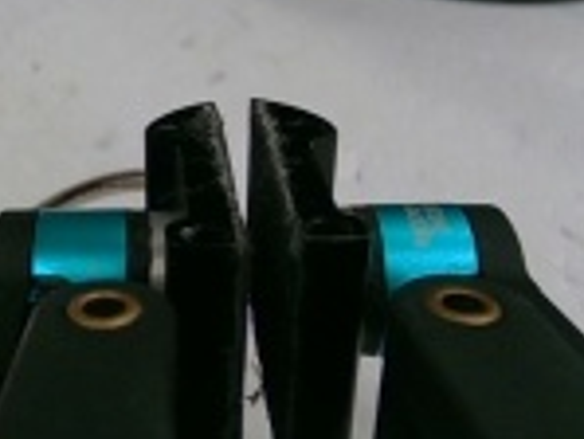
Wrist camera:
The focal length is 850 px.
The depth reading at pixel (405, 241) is 9.3 centimeters.
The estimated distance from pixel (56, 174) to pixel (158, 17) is 5.7 centimeters.
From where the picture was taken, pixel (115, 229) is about 9.2 centimeters away.
